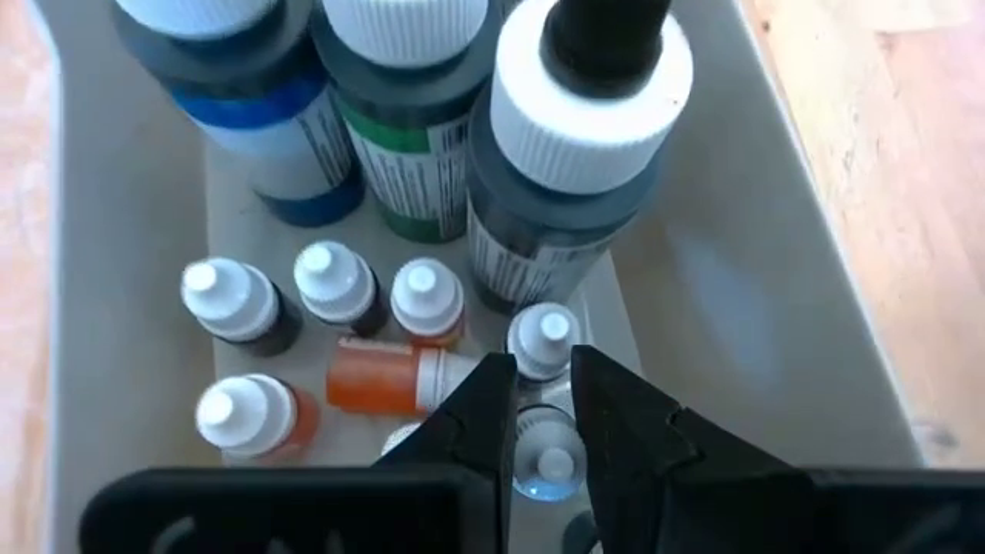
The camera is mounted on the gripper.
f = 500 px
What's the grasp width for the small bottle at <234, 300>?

1.7 centimetres

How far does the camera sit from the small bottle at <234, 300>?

11.2 centimetres

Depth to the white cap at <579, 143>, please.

6.5 centimetres

